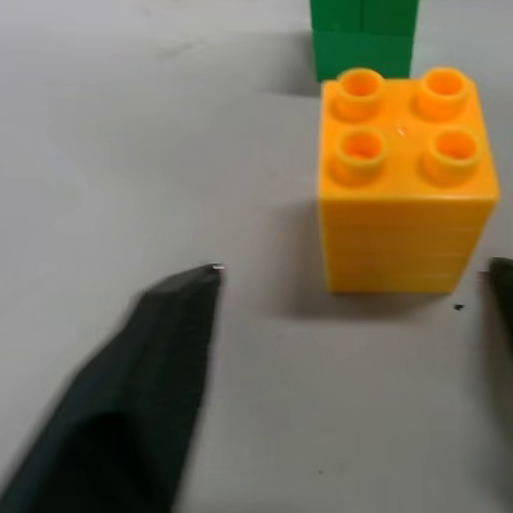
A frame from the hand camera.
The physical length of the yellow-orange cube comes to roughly 4.8 cm.
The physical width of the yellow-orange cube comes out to 3.3 cm.
